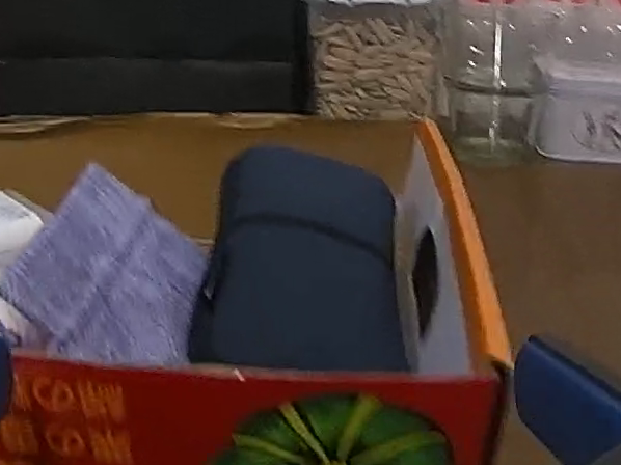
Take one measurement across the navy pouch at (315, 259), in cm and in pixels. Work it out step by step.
True size ≈ 6.7 cm
Opposite edges: (211, 254), (395, 264)
Apparent size = √((395 − 211)² + (264 − 254)²) = 184 px
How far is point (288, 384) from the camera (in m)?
0.17
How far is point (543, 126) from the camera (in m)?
0.55
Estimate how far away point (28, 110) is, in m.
0.62
